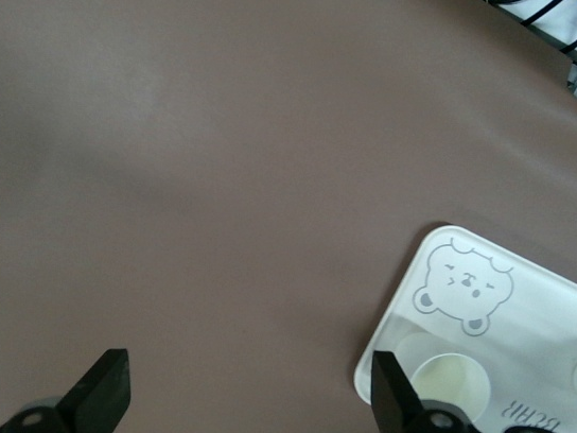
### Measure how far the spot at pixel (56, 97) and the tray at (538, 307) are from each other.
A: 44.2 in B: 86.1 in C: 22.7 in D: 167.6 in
C

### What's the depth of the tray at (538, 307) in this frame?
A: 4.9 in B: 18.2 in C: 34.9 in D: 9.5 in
B

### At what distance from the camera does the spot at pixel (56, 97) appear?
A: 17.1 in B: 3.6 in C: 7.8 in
A

